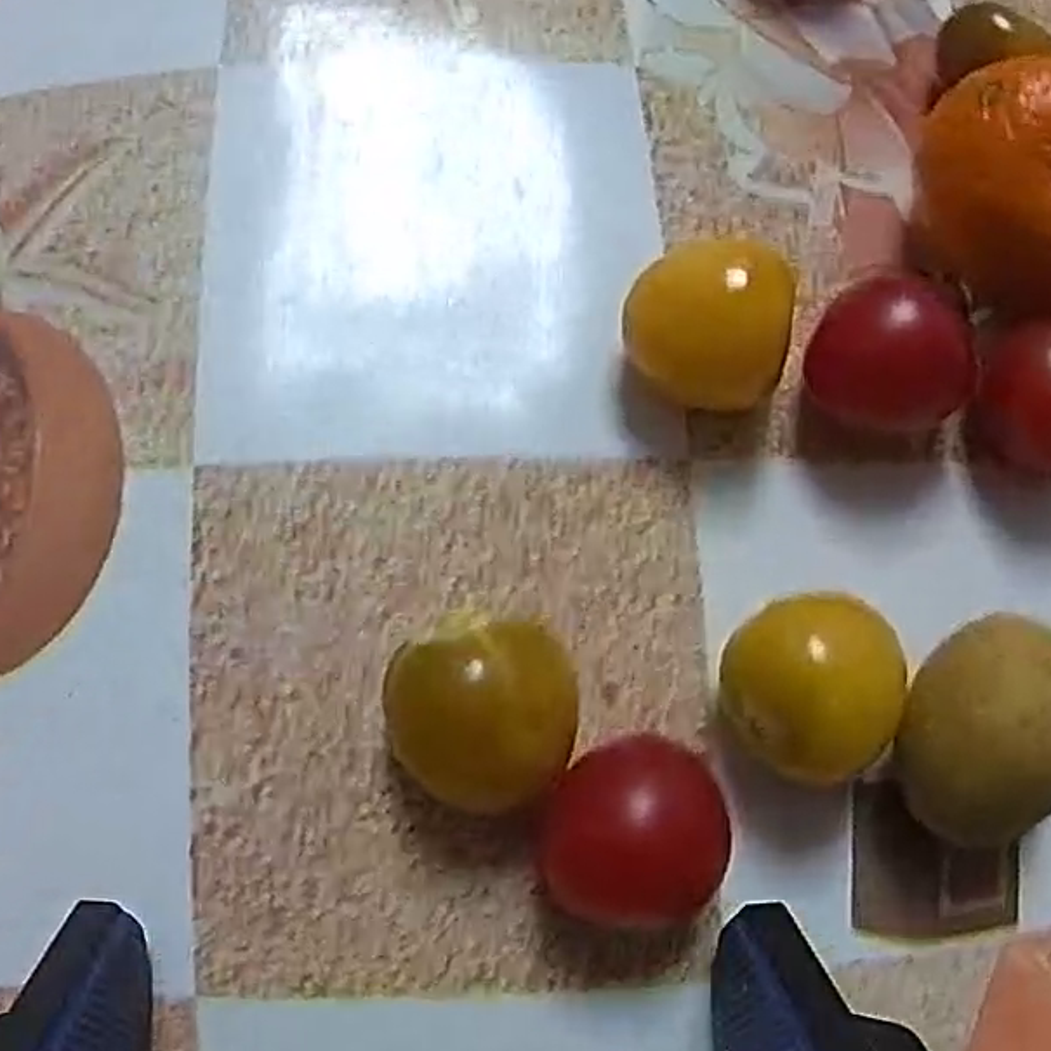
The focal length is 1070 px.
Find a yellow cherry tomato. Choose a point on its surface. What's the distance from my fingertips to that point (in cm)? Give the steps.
Where the fingertips would meet: pixel (427, 920), depth ≈ 13.1 cm
Yellow cherry tomato: pixel (482, 697), depth ≈ 11.0 cm
Forward = object depth - fingertip depth = 11.0 - 13.1 = -2.1 cm
Right of the fingertips ≈ 0.6 cm
Down from the fingertips ≈ -2.9 cm
Straight-line distance = √(forward² + right² + down²) = √((-2.1)² + 0.6² + (-2.9)²) = 3.6 cm
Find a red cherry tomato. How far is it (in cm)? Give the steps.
Location: (636, 815)
Opposite edges: (634, 735), (634, 928)
Apparent size = 928 - 735 = 193 px
True size ≈ 2.1 cm
Distance from the camera = focal length × true size / apparent size = 1070 × 2.1 / 193 = 11.6 cm
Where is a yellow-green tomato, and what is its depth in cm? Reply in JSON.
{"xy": [713, 313], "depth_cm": 11.9}
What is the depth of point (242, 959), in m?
0.12
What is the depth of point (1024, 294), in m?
0.12
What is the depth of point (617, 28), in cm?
14.8
